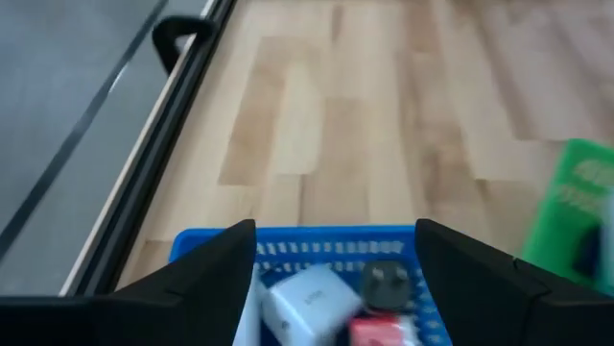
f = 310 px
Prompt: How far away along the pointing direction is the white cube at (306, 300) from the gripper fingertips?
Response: 3.9 centimeters

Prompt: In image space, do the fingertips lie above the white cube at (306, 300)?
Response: Yes

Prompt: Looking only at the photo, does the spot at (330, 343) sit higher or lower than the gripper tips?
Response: Lower

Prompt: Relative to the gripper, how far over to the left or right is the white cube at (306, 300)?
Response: Left: 1.2 centimeters

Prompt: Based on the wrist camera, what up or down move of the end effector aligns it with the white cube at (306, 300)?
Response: Down: 6.6 centimeters

